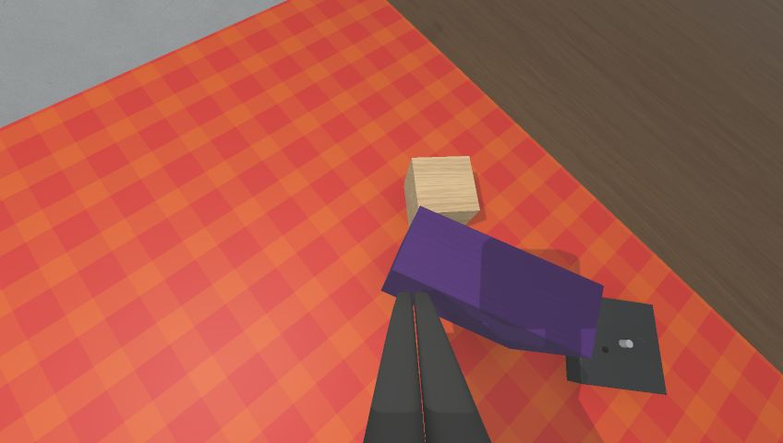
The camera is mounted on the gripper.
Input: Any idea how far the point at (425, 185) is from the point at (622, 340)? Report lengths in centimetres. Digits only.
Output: 19
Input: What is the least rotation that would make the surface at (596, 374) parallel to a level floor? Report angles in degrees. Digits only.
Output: 0
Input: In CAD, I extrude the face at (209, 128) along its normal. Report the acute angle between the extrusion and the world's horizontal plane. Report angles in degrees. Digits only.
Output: 90
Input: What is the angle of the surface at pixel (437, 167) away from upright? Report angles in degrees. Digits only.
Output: 90
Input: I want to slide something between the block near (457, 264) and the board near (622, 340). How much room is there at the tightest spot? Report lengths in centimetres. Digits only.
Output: 3
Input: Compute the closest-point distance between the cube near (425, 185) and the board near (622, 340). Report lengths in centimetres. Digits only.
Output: 10
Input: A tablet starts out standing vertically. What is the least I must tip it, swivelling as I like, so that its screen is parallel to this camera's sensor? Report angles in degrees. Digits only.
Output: 70
